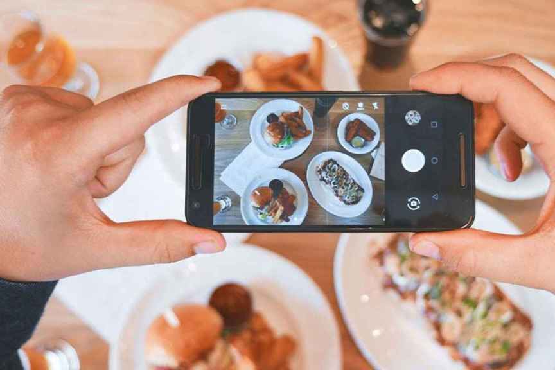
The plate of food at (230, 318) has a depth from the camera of 103.1 centimetres.
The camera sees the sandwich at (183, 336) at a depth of 98.8 centimetres.
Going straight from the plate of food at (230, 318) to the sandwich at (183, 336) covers 6.7 centimetres.
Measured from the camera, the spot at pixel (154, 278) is 103.3 centimetres away.
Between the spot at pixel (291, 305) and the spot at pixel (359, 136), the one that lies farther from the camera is the spot at pixel (291, 305).
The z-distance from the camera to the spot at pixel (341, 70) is 104.2 centimetres.
